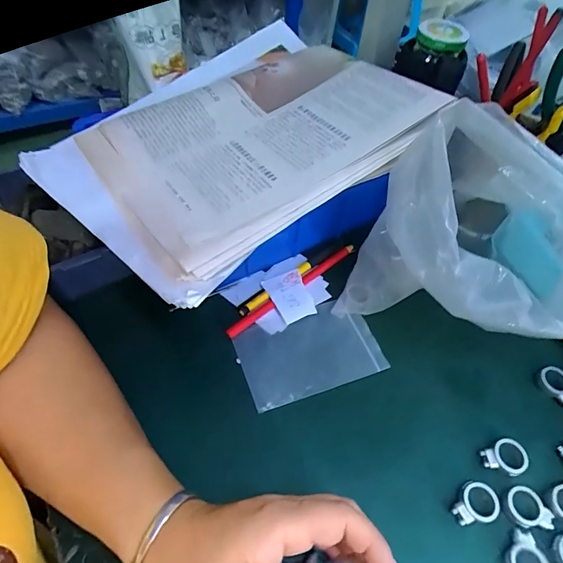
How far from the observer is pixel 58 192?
0.34 metres

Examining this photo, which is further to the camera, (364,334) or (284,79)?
(284,79)

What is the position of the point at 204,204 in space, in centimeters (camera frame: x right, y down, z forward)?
(-6.3, -6.2, 32.5)

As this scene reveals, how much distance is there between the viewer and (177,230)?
1.001ft

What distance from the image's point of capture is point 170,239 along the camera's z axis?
0.30 meters

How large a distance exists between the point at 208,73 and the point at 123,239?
235 mm

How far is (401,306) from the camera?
37.1 centimetres

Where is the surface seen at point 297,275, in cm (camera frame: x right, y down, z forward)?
(1.6, -0.6, 40.2)

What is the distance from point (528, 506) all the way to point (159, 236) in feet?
1.12

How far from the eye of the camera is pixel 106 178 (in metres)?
0.37

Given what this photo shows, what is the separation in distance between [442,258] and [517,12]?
37.5 cm

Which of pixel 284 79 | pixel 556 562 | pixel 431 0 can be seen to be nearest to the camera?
pixel 556 562

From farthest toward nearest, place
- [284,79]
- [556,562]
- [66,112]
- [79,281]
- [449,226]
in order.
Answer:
1. [66,112]
2. [284,79]
3. [79,281]
4. [556,562]
5. [449,226]

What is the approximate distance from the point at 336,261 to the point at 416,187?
14.7 cm

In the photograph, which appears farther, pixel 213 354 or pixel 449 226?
pixel 213 354

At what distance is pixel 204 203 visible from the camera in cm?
32.6

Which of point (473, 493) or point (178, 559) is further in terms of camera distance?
point (473, 493)

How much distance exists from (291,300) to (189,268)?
0.14 meters

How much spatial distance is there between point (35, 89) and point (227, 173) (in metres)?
2.48

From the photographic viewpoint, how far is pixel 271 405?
1.089ft

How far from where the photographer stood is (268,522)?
0.21 meters

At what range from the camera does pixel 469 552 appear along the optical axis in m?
0.28

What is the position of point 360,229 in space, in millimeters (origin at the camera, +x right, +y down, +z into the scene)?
(87, -58, 441)
